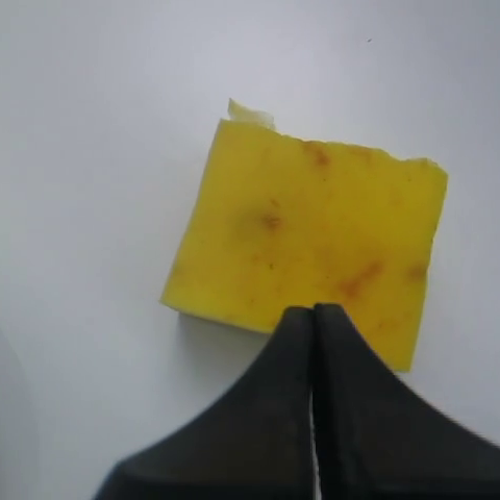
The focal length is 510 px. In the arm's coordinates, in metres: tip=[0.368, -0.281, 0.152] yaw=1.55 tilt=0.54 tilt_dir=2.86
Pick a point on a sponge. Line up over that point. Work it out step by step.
Sponge: at (309, 245)
Spot straight below the gripper: (262, 331)
Gap right in the image ≈ 0.017 m
Gap up in the image ≈ 0.043 m
Image right, in the arm's axes = (cos(yaw), sin(yaw)) = (cos(1.55), sin(1.55)) = (0.021, 1.000)
Image up, in the arm's axes = (-sin(yaw), cos(yaw)) = (-1.000, 0.021)
Move = gap right × image right + gap up × image up = 0.017 × (0.021, 1.000) + 0.043 × (-1.000, 0.021) = (-0.043, 0.018) m
New position = tip + move = (0.368, -0.281) + (-0.043, 0.018) = (0.325, -0.263) m
Length of the move = √((-0.043)² + 0.018²) = 0.047 m
Lined up already (within 0.02 m)? 0.047 ≥ 0.02, so no
